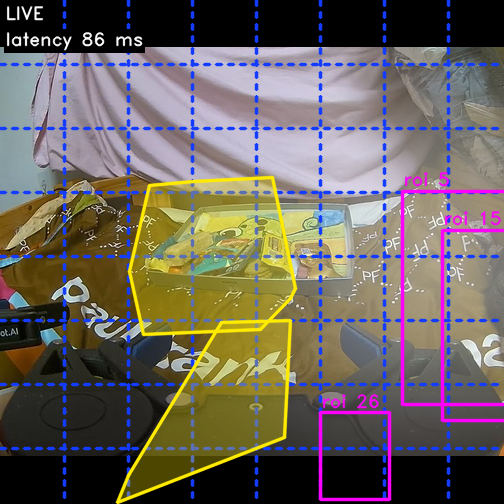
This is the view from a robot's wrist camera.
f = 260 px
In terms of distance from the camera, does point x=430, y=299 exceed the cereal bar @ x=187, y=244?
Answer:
no
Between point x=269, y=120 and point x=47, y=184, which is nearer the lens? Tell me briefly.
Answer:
Point x=269, y=120 is closer to the camera.
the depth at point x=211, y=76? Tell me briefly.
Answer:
51.6 centimetres, roughly.
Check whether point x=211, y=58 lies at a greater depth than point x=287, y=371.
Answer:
yes
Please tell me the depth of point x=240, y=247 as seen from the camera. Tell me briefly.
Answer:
Around 48.3 centimetres.
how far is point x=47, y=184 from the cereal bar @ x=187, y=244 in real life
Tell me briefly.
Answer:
Roughly 77.0 centimetres in a straight line.
